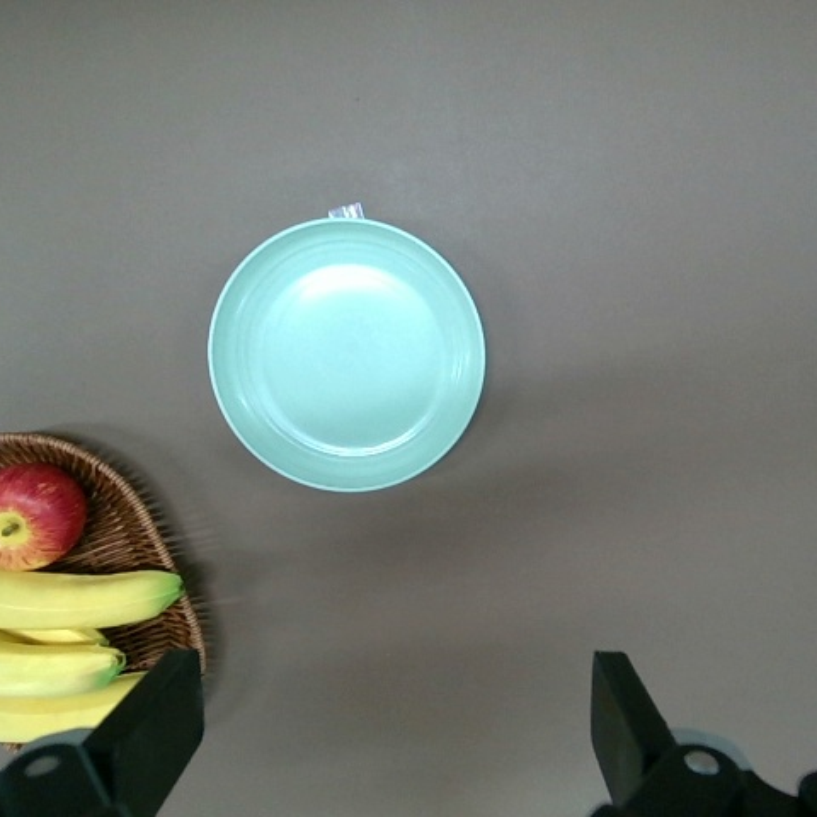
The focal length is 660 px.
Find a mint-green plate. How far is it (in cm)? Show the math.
Position in the image: (346, 356)
Endpoints: (213, 317), (480, 393)
Span in pixels = √((480 − 213)² + (393 − 317)²) = 278 px
Real span ≈ 19.7 cm
Depth = focal length × real span ÷ span in pixels = 660 × 19.7 ÷ 278 = 46.8 cm
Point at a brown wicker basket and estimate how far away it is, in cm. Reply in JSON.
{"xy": [131, 513], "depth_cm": 49.3}
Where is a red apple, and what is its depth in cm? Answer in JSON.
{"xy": [21, 516], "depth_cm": 44.5}
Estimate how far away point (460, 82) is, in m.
0.459
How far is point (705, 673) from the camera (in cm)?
55.0
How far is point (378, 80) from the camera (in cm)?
45.8
